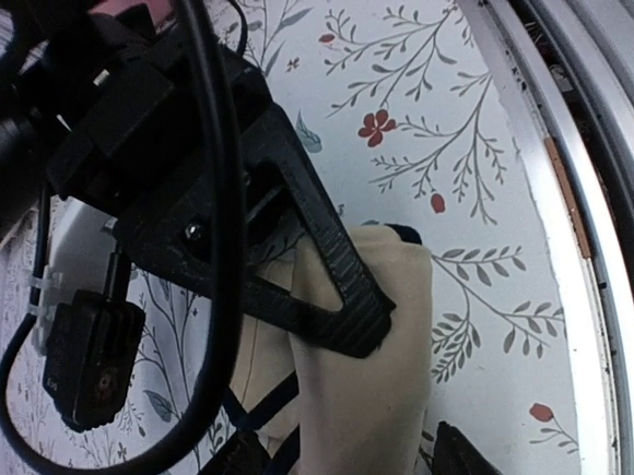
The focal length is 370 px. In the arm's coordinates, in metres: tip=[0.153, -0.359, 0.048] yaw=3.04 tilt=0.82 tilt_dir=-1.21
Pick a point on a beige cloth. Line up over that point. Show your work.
Beige cloth: at (357, 408)
Where the gripper would land: (361, 438)
Error right in the image: about -0.001 m
Error up in the image: about 0.009 m
Image right, in the arm's axes = (cos(yaw), sin(yaw)) = (cos(3.04), sin(3.04)) = (-0.995, 0.101)
Image up, in the arm's axes = (-sin(yaw), cos(yaw)) = (-0.101, -0.995)
Move = error right * image right + error up * image up = -0.001 * (-0.995, 0.101) + 0.009 * (-0.101, -0.995) = (0.000, -0.009) m
New position = tip + move = (0.153, -0.359) + (0.000, -0.009) = (0.153, -0.368) m
Distance to move = sqrt(0.000^2 + (-0.009)^2) = 0.009 m
Already lined up (within 0.02 m)? 0.009 < 0.02, so yes
